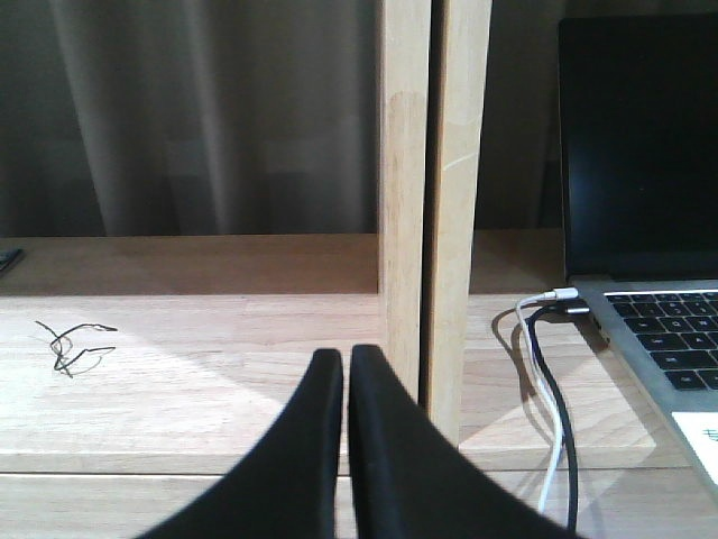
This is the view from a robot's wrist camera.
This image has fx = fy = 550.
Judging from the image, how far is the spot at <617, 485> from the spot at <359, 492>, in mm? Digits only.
307
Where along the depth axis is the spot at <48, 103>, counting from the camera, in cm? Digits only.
62.3
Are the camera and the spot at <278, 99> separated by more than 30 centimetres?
Yes.
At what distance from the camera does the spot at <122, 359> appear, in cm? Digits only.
39.7
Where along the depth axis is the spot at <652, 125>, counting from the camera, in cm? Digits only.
46.1
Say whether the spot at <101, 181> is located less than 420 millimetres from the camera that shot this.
No.
